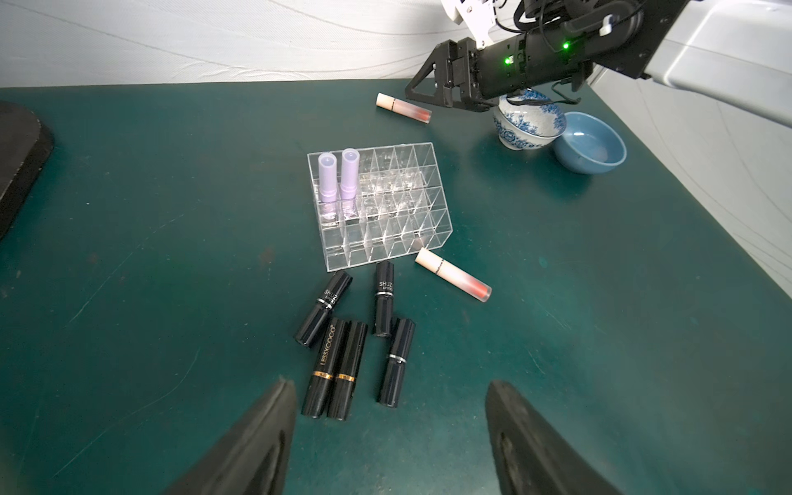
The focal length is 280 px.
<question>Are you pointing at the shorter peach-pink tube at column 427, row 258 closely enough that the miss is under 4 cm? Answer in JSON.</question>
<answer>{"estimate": false}</answer>
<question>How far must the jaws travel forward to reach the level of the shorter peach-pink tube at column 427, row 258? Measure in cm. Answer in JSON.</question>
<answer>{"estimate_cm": 21.5}</answer>
